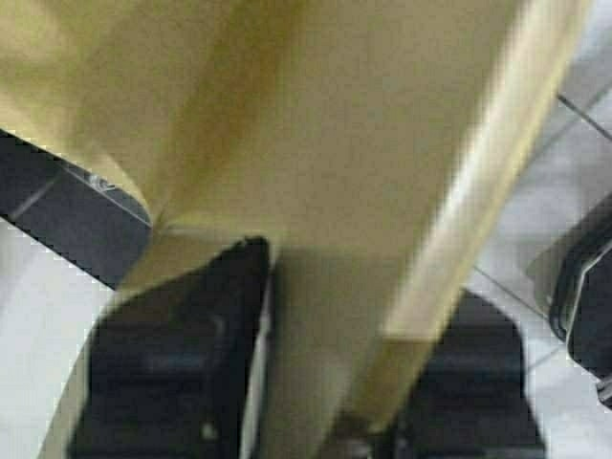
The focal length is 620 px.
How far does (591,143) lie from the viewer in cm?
82.2

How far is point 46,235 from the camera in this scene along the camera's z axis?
0.932 meters

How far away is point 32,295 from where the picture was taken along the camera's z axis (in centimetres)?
85.6

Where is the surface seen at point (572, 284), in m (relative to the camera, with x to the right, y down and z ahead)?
(0.360, 0.106, 0.934)

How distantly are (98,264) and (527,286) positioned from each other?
0.663 metres

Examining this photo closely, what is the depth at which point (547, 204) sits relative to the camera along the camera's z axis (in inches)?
34.50

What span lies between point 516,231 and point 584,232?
0.310 ft

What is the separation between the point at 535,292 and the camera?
947 mm

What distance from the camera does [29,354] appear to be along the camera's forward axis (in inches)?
31.61

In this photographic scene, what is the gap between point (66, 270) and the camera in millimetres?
922

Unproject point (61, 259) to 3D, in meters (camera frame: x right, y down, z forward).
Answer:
(-0.407, 0.068, 0.929)

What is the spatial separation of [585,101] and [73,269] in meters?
0.762

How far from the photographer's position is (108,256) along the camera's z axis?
99.0cm

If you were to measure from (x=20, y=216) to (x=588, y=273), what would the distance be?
0.835m

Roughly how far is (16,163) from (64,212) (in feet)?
0.352

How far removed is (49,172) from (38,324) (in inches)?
10.92

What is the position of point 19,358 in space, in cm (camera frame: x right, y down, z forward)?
(-40.2, 18.5, 79.5)

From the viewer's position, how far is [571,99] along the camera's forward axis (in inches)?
31.43
